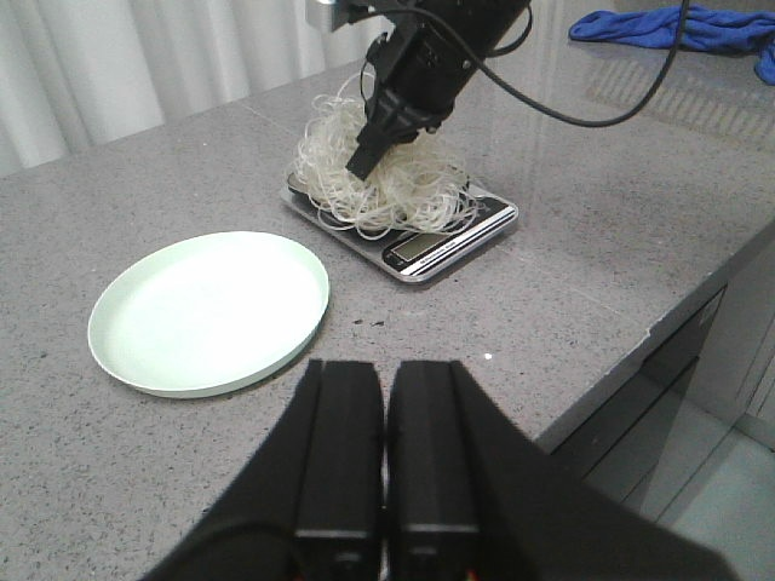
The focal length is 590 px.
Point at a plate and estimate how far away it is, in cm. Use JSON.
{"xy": [205, 310], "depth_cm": 48.1}
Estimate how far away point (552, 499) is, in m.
0.07
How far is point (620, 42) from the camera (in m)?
0.95
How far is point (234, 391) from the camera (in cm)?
41.7
